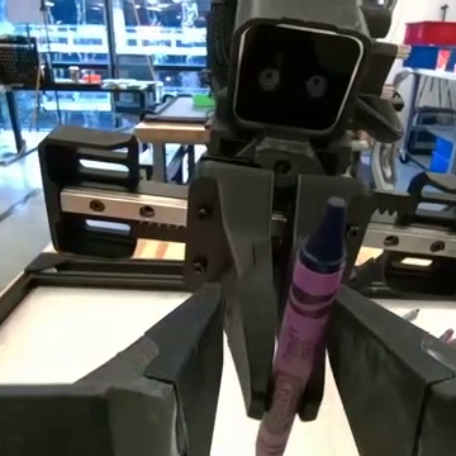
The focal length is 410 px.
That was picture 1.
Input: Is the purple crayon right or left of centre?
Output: right
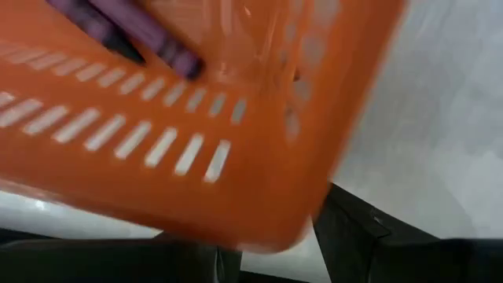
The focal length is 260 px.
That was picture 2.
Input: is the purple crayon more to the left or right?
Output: left
